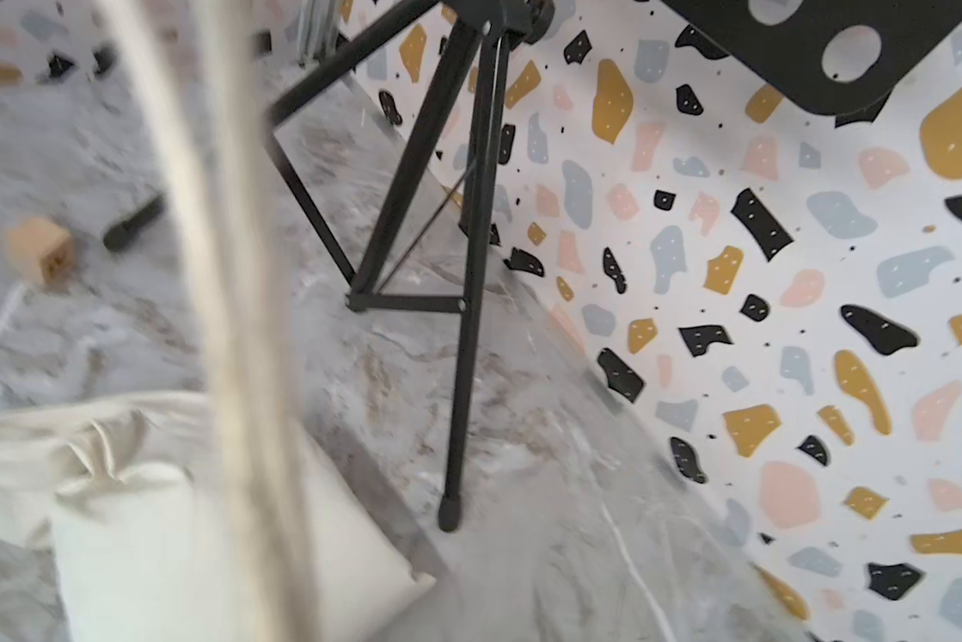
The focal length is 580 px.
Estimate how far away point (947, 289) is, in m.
0.382
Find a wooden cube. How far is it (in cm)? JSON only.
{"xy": [36, 243], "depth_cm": 39.1}
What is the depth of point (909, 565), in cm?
45.0
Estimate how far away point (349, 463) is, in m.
0.423
